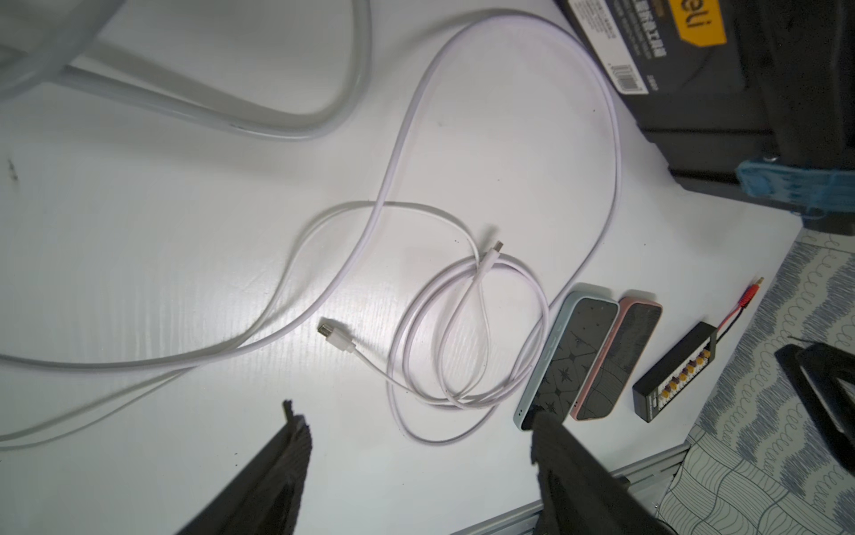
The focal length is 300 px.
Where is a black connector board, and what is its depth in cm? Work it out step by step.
Location: (690, 355)
Opposite edges: (635, 409), (717, 330)
Size in the image = √((717 - 635)² + (409 - 330)²) = 114 px
True size ≈ 14.5 cm
Depth = focal length · true size / size in the image = 300 · 14.5 / 114 = 38.2 cm
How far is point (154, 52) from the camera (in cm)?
12.0
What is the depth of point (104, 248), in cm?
13.4
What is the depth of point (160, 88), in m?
0.123
